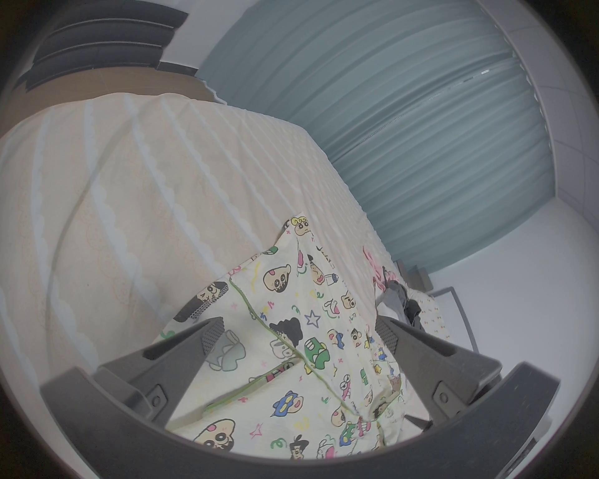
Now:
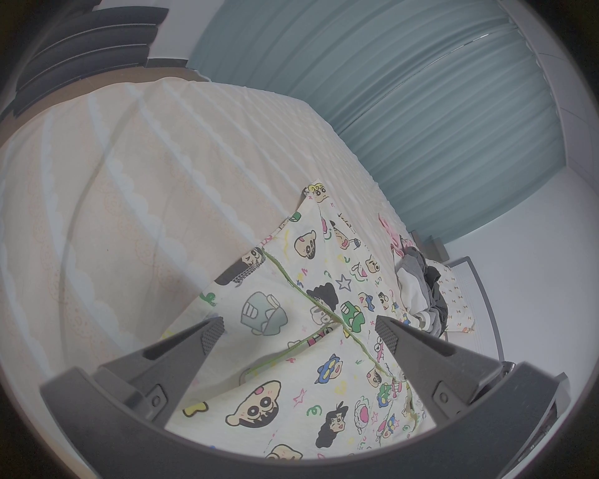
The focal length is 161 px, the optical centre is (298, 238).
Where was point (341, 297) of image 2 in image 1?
[307, 333]
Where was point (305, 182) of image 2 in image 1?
[289, 215]
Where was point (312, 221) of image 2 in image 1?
[288, 255]
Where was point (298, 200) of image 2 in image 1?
[278, 234]
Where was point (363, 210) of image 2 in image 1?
[346, 243]
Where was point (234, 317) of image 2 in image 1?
hidden
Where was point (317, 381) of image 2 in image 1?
[273, 414]
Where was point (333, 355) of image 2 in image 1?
[290, 392]
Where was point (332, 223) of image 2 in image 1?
[310, 257]
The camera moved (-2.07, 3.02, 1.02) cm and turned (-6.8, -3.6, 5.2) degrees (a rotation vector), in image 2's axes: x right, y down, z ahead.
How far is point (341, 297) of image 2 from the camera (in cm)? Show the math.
Match in image 1: (307, 333)
Lens distortion: too large to triangulate
Depth: about 22.3 cm
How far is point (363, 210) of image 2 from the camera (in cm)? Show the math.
Match in image 1: (346, 243)
Lens distortion: small
With the camera's turn undone = (346, 243) rotated by (6.8, 3.6, -5.2) degrees = (357, 219)
Disparity in y = 219 - 210 = 9 px, too small to triangulate
Depth: about 50.7 cm
